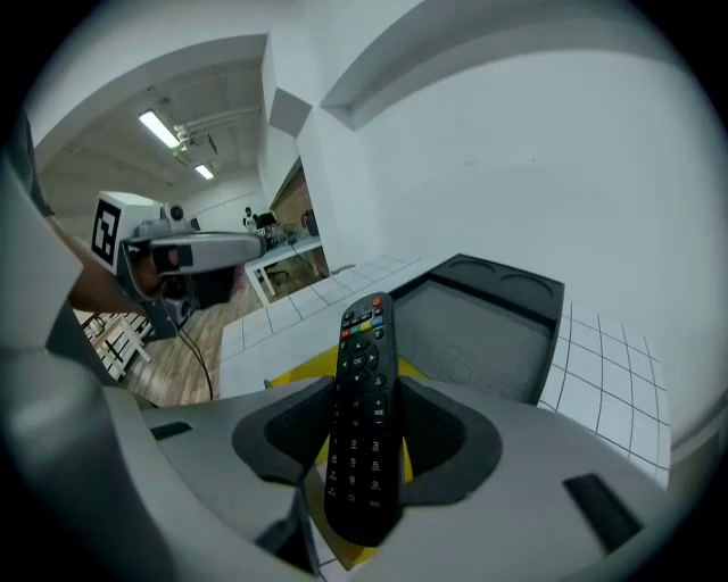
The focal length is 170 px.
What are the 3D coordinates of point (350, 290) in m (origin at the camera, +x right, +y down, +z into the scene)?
(-0.039, -0.001, 0.439)

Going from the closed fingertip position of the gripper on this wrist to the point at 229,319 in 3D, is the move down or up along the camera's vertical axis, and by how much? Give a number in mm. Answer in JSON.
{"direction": "down", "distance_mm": 361}

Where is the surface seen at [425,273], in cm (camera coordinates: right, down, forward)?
(10.0, -2.9, 27.9)

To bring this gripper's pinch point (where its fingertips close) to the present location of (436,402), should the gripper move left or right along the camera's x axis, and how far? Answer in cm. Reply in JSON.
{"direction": "right", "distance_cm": 4.1}

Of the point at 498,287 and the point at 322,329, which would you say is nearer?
the point at 498,287

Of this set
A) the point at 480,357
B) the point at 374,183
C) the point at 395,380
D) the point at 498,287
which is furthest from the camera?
the point at 374,183

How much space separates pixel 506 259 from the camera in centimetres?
42.0

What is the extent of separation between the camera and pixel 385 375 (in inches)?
3.96

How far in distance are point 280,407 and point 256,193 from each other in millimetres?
6834

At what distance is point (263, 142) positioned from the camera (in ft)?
7.018

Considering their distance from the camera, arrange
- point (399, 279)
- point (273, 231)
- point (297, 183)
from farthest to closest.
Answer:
point (297, 183) > point (273, 231) > point (399, 279)

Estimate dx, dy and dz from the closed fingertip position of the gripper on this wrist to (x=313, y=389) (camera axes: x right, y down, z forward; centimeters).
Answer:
(-2.3, 0.3, -1.9)

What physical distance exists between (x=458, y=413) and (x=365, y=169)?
97.8 centimetres

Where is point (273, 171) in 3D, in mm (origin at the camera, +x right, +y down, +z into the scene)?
(-1427, -1847, 2150)

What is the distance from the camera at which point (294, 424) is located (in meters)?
0.064

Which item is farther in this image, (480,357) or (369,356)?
(480,357)

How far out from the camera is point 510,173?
0.309 m

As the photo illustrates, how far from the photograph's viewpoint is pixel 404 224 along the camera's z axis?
2.392 feet

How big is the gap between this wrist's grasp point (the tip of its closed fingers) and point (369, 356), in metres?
0.013

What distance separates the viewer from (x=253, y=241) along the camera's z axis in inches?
5.15

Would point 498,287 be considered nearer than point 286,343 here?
Yes

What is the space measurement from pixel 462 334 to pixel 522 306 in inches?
3.74

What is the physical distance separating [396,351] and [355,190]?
0.916 metres

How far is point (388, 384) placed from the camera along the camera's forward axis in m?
0.098

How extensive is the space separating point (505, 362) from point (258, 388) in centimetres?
32.9

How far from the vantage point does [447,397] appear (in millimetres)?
75

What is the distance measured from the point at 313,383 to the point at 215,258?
12.9 cm
